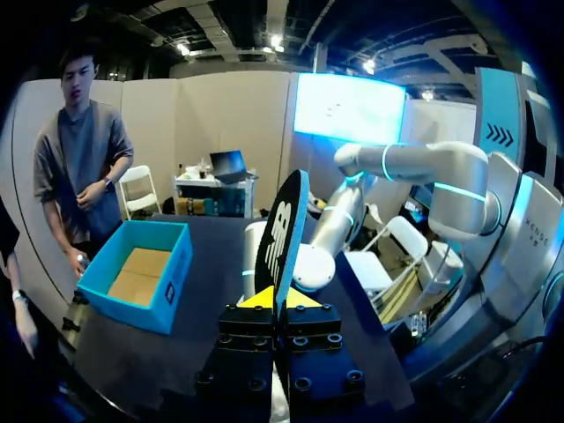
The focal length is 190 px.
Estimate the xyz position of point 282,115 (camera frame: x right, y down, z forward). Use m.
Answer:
(0.019, -1.129, 1.896)

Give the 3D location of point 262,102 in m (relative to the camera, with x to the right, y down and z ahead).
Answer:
(-0.211, -1.282, 1.831)

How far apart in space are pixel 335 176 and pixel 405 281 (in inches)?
58.18

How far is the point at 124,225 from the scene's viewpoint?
55.4 centimetres

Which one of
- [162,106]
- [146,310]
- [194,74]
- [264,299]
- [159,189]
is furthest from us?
[194,74]

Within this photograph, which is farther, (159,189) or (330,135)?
(159,189)

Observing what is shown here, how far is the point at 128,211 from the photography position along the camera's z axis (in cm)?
164.6

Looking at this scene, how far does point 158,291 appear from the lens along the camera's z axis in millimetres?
353

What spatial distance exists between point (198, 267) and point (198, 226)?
0.292 metres

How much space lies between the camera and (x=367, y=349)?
1.292 ft

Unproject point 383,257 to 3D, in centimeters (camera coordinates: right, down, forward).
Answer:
(126.8, 51.7, 200.8)

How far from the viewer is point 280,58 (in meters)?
3.684

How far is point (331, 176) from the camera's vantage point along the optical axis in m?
2.114

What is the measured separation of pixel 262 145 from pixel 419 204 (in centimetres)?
217.6

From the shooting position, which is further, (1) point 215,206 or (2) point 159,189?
(2) point 159,189

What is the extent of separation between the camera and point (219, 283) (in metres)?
0.580

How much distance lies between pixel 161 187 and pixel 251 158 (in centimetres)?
126.5

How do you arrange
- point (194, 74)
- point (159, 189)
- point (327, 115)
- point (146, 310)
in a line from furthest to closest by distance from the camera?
point (194, 74) → point (159, 189) → point (327, 115) → point (146, 310)

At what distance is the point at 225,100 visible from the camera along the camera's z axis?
1822 millimetres

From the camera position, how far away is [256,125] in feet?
6.419

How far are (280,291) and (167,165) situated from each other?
2.578 metres

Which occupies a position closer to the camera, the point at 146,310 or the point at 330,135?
the point at 146,310

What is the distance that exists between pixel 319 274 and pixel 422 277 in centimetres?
197.5
